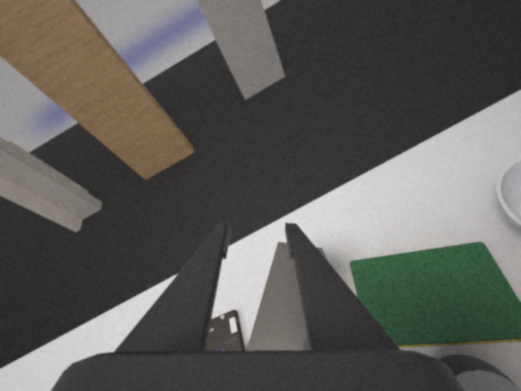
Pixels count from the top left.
Q1. The sponge at (x=440, y=296) is on the left or the right of the end effector?
A1. Right.

Q2. With 11 mm more along my pointing direction, would I still be short of the sponge at (x=440, y=296)? (Y/N)
A2. Y.

Q3. Describe the move, relative to the hand, that would put the fingertips at the spot at pixel (x=418, y=314).
A3. Right: 131 mm, down: 98 mm, forward: 18 mm.

